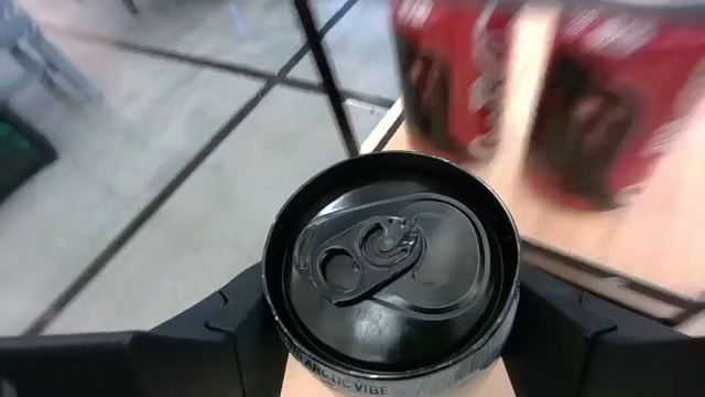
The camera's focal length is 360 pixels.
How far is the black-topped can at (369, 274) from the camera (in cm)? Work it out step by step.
True size ≈ 5.6 cm
Edge pixels: (263, 274), (517, 274)
Size in the image = 517 - 263 = 254 px
Distance = focal length * true size / size in the image = 360 * 5.6 / 254 = 7.9 cm
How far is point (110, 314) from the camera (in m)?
1.262
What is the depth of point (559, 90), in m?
0.156
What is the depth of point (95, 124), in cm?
210.2
